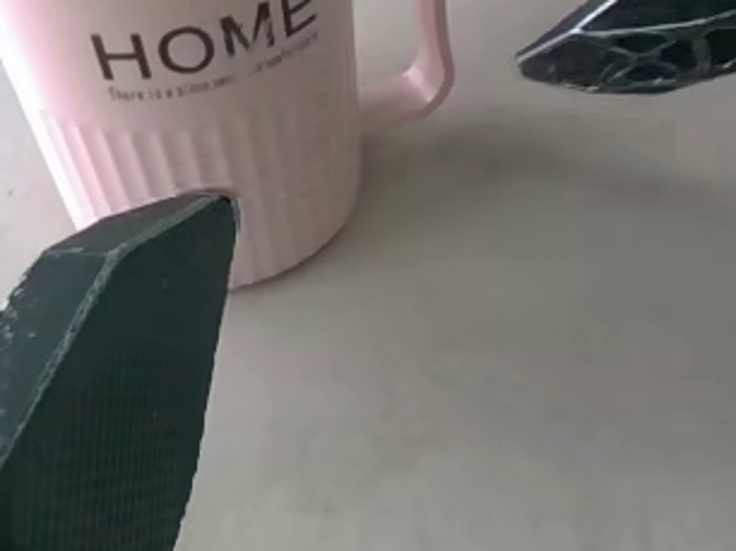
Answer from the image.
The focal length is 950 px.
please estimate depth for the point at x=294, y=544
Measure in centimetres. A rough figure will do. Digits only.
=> 19
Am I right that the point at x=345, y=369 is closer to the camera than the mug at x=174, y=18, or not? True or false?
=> false
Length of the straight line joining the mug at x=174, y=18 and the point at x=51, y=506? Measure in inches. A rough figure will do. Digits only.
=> 5
